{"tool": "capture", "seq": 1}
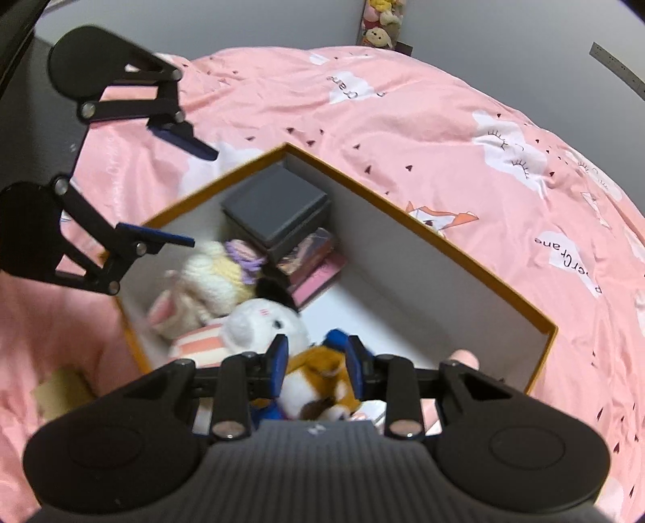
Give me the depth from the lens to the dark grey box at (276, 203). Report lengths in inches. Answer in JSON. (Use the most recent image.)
{"value_in": 10.1}
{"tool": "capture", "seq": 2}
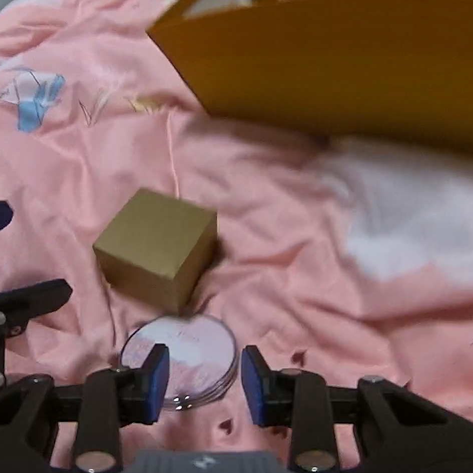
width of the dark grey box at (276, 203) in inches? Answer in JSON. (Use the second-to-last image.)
{"value_in": 3.0}
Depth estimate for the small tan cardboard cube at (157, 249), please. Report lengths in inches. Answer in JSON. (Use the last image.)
{"value_in": 8.7}
